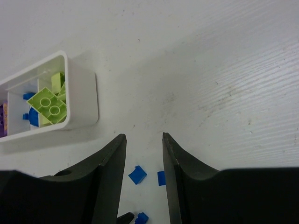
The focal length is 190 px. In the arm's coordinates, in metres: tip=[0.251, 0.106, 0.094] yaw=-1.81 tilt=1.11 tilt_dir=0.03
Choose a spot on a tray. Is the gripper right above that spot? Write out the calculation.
Tray: at (81, 96)
Where the gripper would land: (176, 139)
Gap right in the image ≈ -0.111 m
Gap up in the image ≈ 0.057 m
Image right, in the arm's axes = (cos(yaw), sin(yaw)) = (cos(-1.81), sin(-1.81)) = (-0.237, -0.972)
Image up, in the arm's axes = (-sin(yaw), cos(yaw)) = (0.972, -0.237)
Move = gap right · image right + gap up · image up = -0.111 · (-0.237, -0.972) + 0.057 · (0.972, -0.237) = (0.082, 0.094) m
New position = tip + move = (0.251, 0.106) + (0.082, 0.094) = (0.333, 0.200) m
Length of the move = √(0.082² + 0.094²) = 0.125 m
Lined up (within 0.02 m)? 0.125 ≥ 0.02, so no
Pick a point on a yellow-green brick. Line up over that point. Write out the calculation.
Yellow-green brick: at (49, 106)
Where the gripper would land: (176, 139)
Gap right in the image ≈ -0.160 m
Gap up in the image ≈ 0.047 m
Image right, in the arm's axes = (cos(yaw), sin(yaw)) = (cos(-1.81), sin(-1.81)) = (-0.237, -0.972)
Image up, in the arm's axes = (-sin(yaw), cos(yaw)) = (0.972, -0.237)
Move = gap right · image right + gap up · image up = -0.160 · (-0.237, -0.972) + 0.047 · (0.972, -0.237) = (0.084, 0.144) m
New position = tip + move = (0.251, 0.106) + (0.084, 0.144) = (0.335, 0.250) m
Length of the move = √(0.084² + 0.144²) = 0.167 m
Lined up to begin with (within 0.02 m)? 0.167 ≥ 0.02, so no
